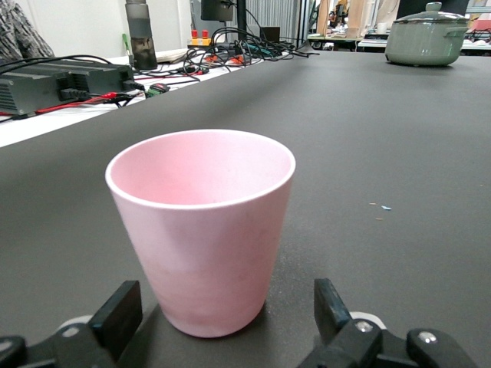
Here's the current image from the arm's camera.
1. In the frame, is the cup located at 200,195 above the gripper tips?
yes
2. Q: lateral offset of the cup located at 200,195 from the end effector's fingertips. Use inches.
left: 0.6 in
